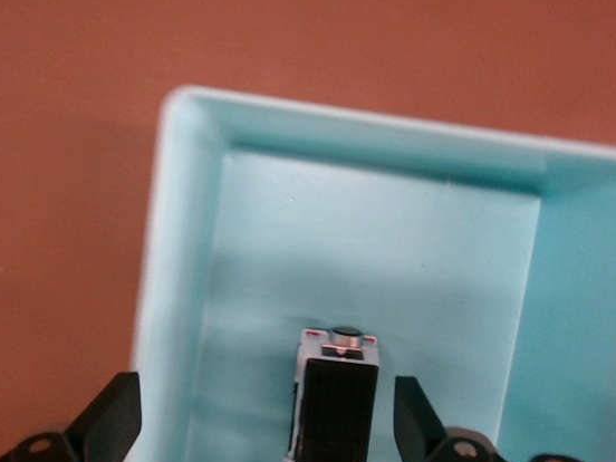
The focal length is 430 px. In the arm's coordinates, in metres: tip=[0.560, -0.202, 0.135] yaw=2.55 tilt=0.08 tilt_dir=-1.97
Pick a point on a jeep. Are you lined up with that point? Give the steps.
Jeep: pixel (337, 413)
Going straight down, the gripper lands at: (285, 307)
Error right in the image ~ 0.032 m
Error up in the image ~ -0.053 m
Image right, in the arm's axes = (cos(yaw), sin(yaw)) = (cos(2.55), sin(2.55)) = (-0.830, 0.558)
Image up, in the arm's axes = (-sin(yaw), cos(yaw)) = (-0.558, -0.830)
Move = error right * image right + error up * image up = 0.032 * (-0.830, 0.558) + (-0.053) * (-0.558, -0.830) = (0.003, 0.062) m
New position = tip + move = (0.560, -0.202) + (0.003, 0.062) = (0.563, -0.140) m
Length of the move = sqrt(0.003**2 + 0.062**2) = 0.062 m
Lined up (within 0.02 m)? 0.062 >= 0.02, so no
